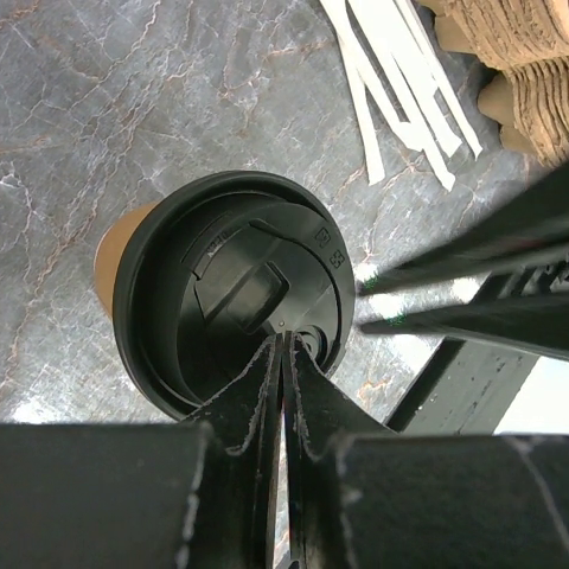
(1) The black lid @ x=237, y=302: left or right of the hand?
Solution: left
